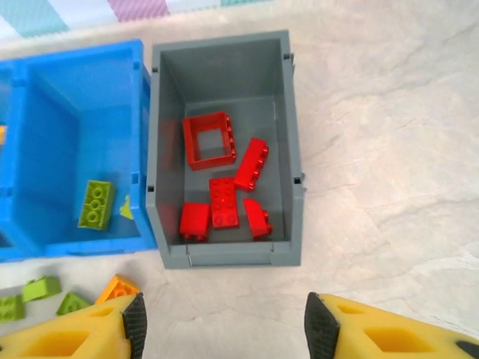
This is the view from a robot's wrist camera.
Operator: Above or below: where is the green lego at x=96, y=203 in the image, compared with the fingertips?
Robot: above
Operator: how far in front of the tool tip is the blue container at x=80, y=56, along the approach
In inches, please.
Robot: 13.1 in
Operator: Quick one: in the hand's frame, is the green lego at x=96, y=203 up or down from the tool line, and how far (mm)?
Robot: down: 126 mm
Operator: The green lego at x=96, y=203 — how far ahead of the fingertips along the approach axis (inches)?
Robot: 11.9 in
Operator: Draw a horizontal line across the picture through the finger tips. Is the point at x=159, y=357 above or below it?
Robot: below
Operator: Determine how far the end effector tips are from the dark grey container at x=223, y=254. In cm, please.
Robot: 25.0 cm
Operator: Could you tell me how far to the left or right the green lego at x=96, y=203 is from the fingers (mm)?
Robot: left: 169 mm
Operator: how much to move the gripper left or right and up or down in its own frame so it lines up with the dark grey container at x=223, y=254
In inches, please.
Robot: right: 0.1 in; down: 5.5 in
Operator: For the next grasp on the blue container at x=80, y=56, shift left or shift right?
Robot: left
